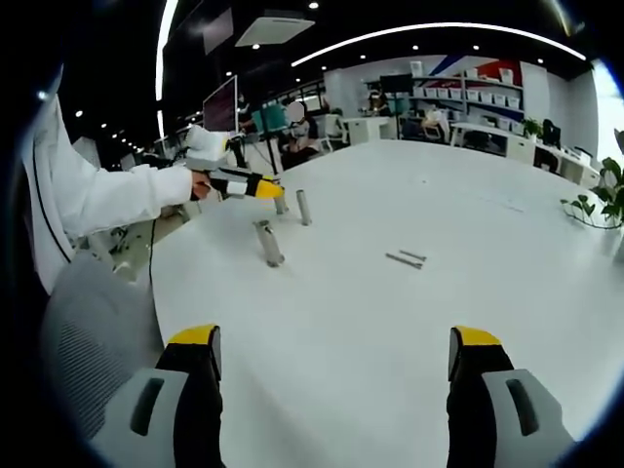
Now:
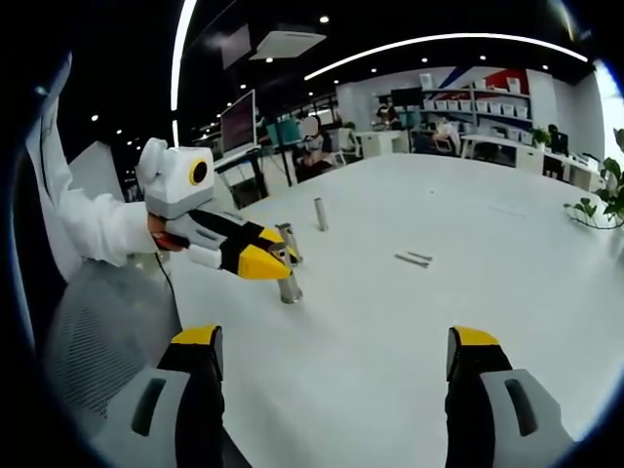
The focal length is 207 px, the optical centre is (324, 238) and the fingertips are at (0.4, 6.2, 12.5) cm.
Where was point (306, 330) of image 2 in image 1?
[298, 329]
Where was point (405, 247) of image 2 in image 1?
[397, 245]
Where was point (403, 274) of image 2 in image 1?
[395, 274]
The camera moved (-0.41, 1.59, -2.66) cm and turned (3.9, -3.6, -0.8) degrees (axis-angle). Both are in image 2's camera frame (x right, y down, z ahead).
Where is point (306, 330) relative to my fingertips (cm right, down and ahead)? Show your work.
Match in image 1: (298, 329)
Lens distortion: too large to triangulate
Depth ≈ 20.7 cm
Right of the camera ≈ -1.9 cm
Down from the camera ≈ 9.8 cm
Offset = (right, down, depth) - fingertips = (-1.9, 9.8, 20.7) - (0.4, 6.2, 12.5) = (-2.3, 3.6, 8.2) cm
Would closing now pinch that exact spot? no
